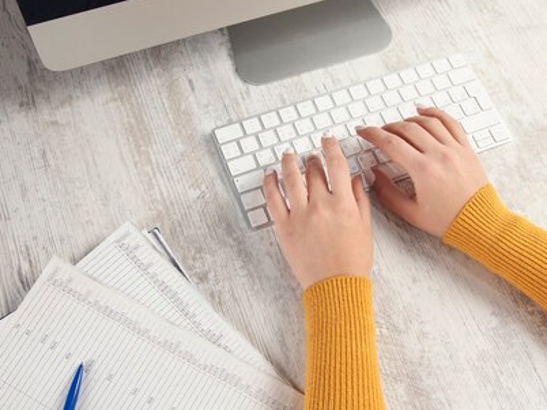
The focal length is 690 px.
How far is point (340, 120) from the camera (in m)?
0.721
